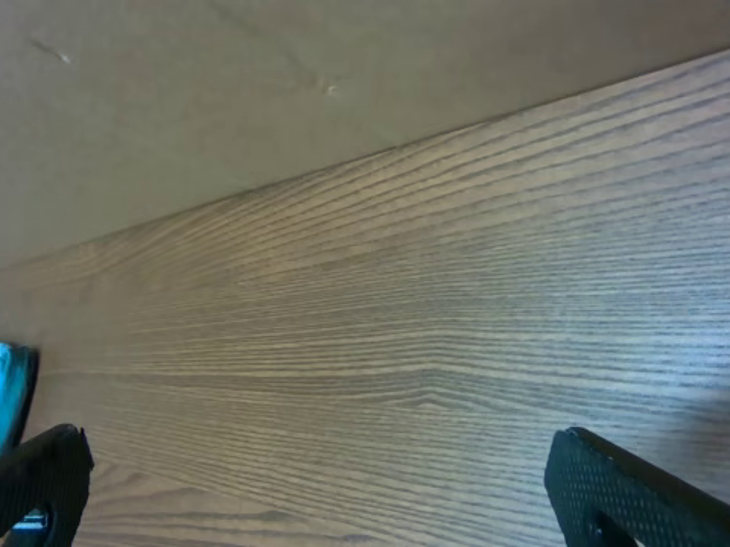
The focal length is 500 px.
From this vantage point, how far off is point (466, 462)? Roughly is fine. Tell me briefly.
From the lens, point (466, 462) is about 28 centimetres away.

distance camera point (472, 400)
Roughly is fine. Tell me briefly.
Point (472, 400) is at a depth of 29 centimetres.

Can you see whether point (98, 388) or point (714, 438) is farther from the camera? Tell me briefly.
Looking at point (98, 388) and point (714, 438), the one further back is point (98, 388).

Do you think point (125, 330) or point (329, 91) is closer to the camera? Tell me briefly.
Comparing point (125, 330) with point (329, 91), the nearer to the camera is point (329, 91).

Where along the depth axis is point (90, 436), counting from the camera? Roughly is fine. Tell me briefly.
In this image, the depth of point (90, 436) is roughly 50 centimetres.

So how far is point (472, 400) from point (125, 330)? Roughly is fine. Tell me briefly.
A straight line from point (472, 400) to point (125, 330) would be 39 centimetres long.

